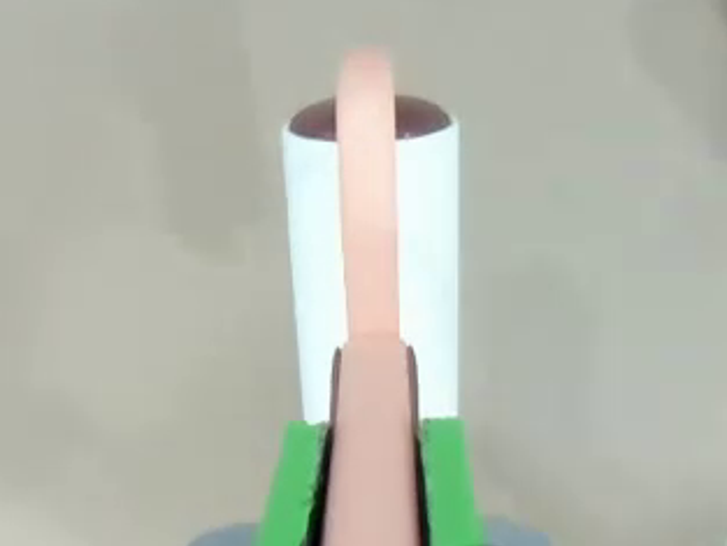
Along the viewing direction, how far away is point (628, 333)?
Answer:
about 42.4 cm
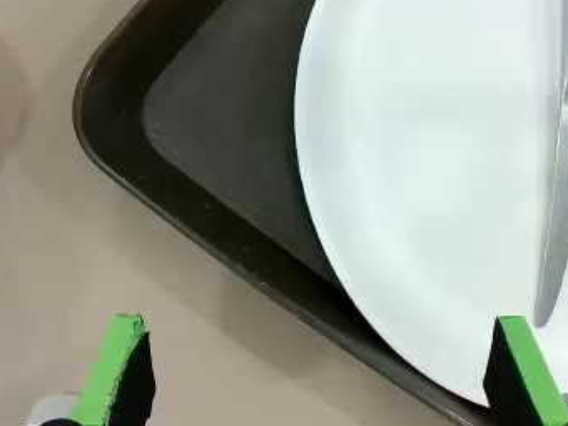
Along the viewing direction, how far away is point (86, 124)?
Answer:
about 21.2 cm
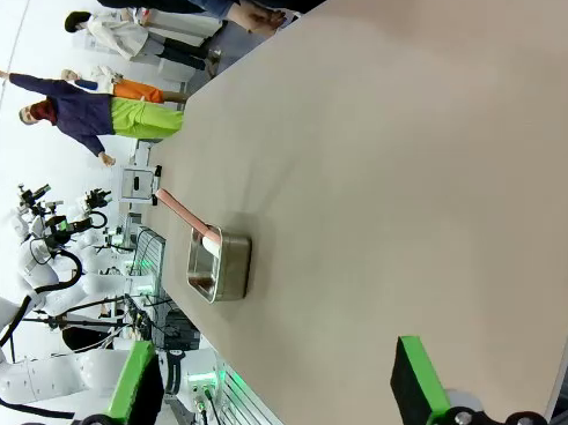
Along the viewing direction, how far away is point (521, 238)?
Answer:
about 26.8 cm
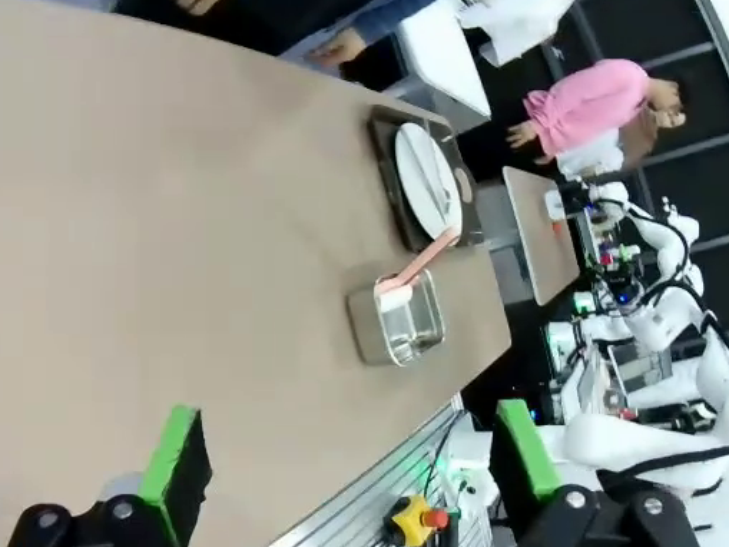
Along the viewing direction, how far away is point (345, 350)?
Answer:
about 68.8 cm
